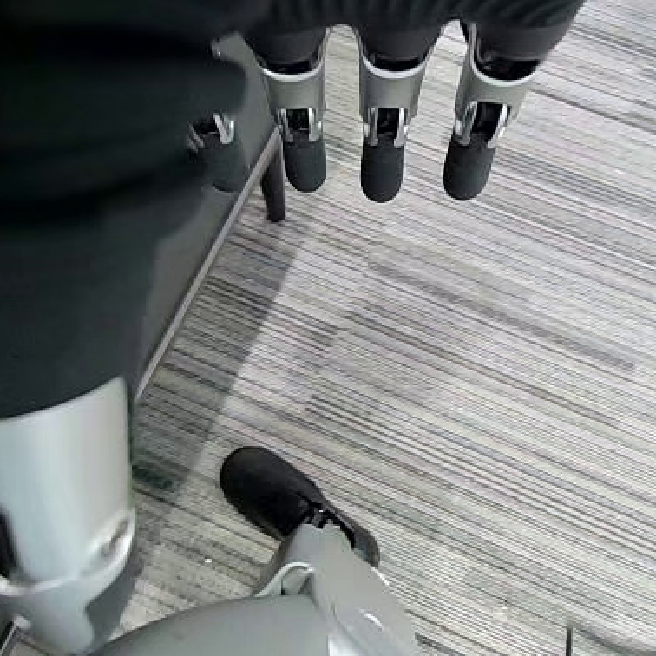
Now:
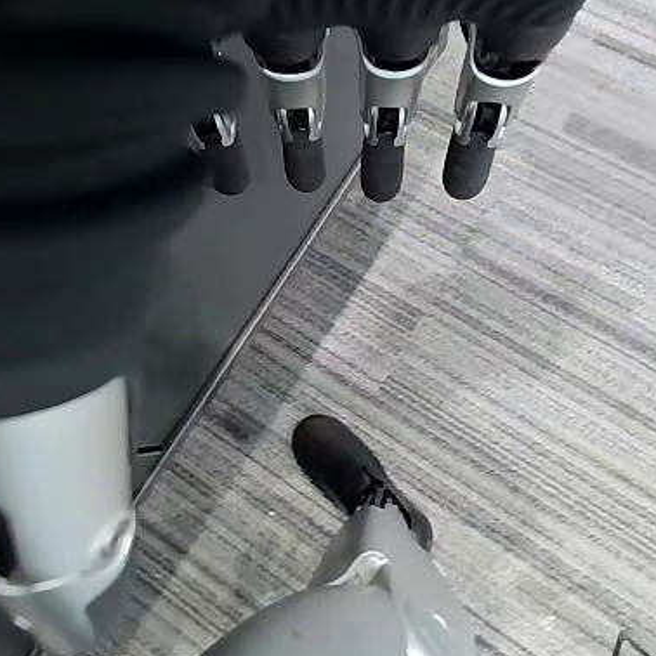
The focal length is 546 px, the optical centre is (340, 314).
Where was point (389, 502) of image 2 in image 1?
[329, 523]
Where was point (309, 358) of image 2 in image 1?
[228, 390]
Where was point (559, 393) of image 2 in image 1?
[477, 386]
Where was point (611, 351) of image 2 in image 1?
[516, 339]
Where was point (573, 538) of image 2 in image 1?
[511, 525]
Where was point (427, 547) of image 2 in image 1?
[374, 562]
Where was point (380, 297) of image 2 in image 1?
[293, 318]
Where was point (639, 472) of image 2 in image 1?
[559, 449]
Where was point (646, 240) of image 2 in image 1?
[529, 234]
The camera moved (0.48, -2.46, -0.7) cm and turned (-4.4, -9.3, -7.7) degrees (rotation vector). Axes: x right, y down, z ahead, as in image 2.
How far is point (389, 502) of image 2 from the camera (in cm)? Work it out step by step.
Match in image 1: (329, 523)
Lens distortion: small
Corrected for the turn = (329, 523) rotated by (4.4, 9.3, 7.7) degrees = (392, 480)
Disparity in y = 480 − 502 = -22 px
Pixels from centre = 480 − 314 = 166 px
Depth = (focal length × move down − pixels from centre × move ahead) ÷ disparity = (546 × (-2.46) − 166 × (-0.7)) ÷ (-22) = (-1343.16 − (-116.2)) ÷ (-22) = -1226.96 ÷ (-22) = 55.8 cm
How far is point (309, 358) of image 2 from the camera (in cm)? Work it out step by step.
Match in image 1: (228, 390)
Lens distortion: small
Corrected for the turn = (228, 390) rotated by (4.4, 9.3, 7.7) degrees = (312, 337)
Disparity in y = 337 − 358 = -21 px
Pixels from centre = 337 − 314 = 23 px
Depth = (focal length × move down − pixels from centre × move ahead) ÷ disparity = (546 × (-2.46) − 23 × (-0.7)) ÷ (-21) = (-1343.16 − (-16.1)) ÷ (-21) = -1327.06 ÷ (-21) = 63.2 cm
